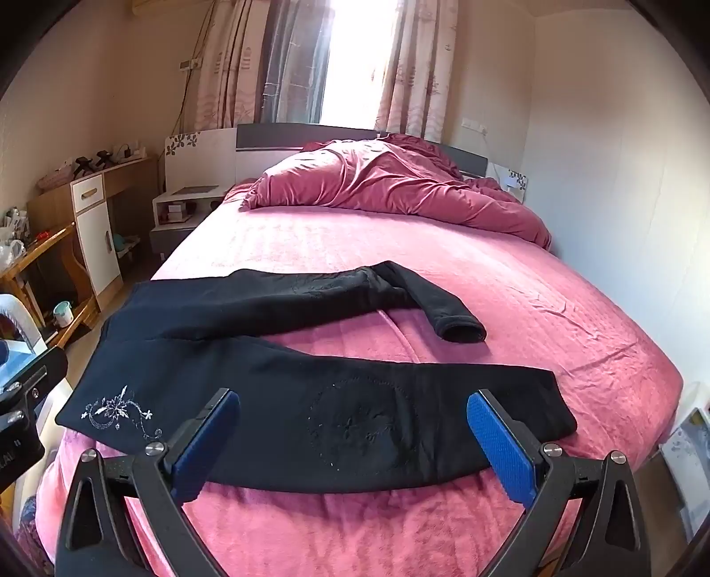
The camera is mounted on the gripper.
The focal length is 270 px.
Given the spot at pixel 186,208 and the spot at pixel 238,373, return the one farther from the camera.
spot at pixel 186,208

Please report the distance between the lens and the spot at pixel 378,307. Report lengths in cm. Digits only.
48.7

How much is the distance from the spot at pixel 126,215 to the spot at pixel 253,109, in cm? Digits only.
123.1

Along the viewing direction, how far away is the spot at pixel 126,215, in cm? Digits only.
145.2

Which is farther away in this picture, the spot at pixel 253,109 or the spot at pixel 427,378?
spot at pixel 253,109

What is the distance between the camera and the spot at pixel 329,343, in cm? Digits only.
41.2

